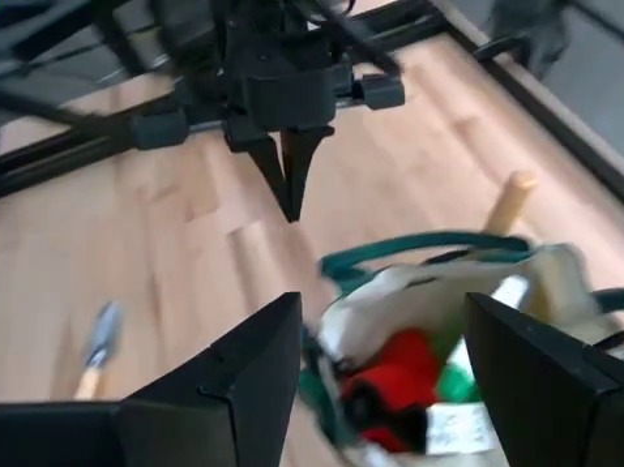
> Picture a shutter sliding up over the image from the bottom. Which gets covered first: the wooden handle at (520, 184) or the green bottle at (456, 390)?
the green bottle
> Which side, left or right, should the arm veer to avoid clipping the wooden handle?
left
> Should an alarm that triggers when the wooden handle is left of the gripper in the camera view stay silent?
yes
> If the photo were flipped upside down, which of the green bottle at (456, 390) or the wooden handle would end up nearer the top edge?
the green bottle
